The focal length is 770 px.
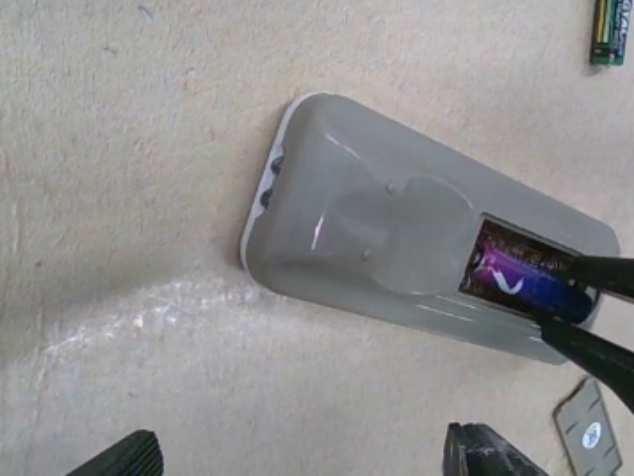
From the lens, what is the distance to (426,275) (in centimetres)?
19.5

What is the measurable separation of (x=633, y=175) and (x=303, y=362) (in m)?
0.14

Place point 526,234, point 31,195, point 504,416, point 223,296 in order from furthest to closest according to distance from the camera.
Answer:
point 504,416, point 526,234, point 223,296, point 31,195

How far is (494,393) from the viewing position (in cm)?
25.8

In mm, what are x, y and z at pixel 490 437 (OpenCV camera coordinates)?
(31, 36, 134)

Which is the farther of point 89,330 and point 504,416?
point 504,416

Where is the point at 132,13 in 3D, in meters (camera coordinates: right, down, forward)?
(-0.038, -0.047, 0.167)

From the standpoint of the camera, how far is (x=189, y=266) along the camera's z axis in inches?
7.33

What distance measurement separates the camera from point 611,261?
199mm

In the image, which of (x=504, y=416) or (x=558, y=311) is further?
(x=504, y=416)

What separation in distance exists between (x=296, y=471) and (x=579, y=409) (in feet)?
0.41

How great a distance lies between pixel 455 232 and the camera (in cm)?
19.6

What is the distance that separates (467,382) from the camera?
0.25 meters

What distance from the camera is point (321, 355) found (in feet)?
0.70

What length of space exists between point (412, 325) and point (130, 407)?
0.08 meters

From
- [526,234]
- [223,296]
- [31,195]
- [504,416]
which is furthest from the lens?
[504,416]

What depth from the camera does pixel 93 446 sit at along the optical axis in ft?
0.60

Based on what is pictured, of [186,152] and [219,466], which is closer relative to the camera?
[186,152]

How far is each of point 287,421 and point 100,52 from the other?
0.11 metres

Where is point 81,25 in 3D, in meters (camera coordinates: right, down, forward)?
(-0.048, -0.043, 0.162)

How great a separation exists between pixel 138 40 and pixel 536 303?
128mm

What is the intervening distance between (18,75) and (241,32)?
0.05m

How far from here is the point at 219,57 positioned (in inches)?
7.07
